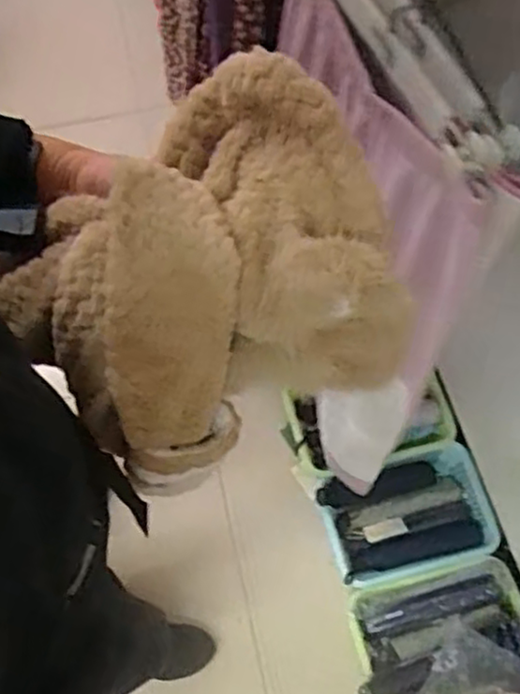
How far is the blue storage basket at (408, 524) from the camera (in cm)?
152.6
